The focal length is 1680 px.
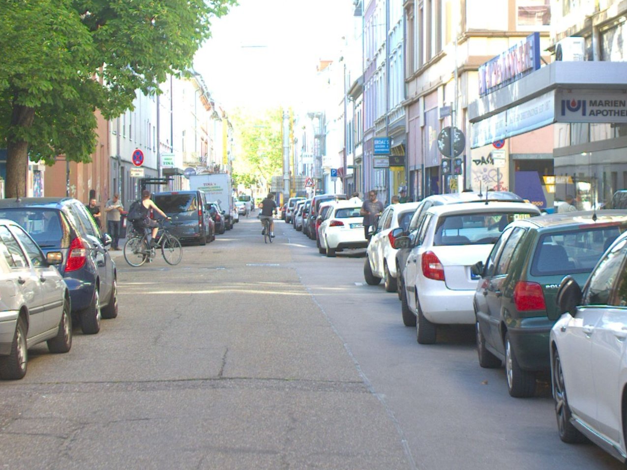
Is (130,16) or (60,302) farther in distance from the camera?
(130,16)

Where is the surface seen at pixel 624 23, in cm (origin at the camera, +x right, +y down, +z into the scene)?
(500, -338, 2717)

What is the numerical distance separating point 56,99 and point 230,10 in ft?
18.3

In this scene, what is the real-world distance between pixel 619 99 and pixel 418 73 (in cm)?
4452

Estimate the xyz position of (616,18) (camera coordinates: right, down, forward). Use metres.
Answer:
(4.90, -3.47, 27.29)

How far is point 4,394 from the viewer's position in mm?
11738

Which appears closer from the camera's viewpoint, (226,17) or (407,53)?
(226,17)

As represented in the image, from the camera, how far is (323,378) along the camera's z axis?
14273mm

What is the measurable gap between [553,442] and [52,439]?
3229mm

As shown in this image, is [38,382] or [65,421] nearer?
[65,421]

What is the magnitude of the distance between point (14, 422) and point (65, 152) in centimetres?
3583

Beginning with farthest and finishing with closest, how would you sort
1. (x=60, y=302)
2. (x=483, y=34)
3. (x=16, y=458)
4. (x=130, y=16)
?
(x=483, y=34) → (x=130, y=16) → (x=60, y=302) → (x=16, y=458)

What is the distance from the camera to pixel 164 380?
1421cm

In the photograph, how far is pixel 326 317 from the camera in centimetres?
2141

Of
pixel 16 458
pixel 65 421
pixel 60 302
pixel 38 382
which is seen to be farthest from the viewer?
pixel 60 302

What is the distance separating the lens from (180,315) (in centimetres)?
2168

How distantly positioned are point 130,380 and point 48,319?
50.2 inches

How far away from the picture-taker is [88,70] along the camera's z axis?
38.8 m

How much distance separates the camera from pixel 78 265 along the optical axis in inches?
738

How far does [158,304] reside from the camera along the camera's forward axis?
2371 centimetres

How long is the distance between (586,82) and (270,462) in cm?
1443

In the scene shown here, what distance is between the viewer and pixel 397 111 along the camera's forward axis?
77175mm

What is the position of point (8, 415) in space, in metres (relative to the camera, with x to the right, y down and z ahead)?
(-2.16, 1.27, 11.92)
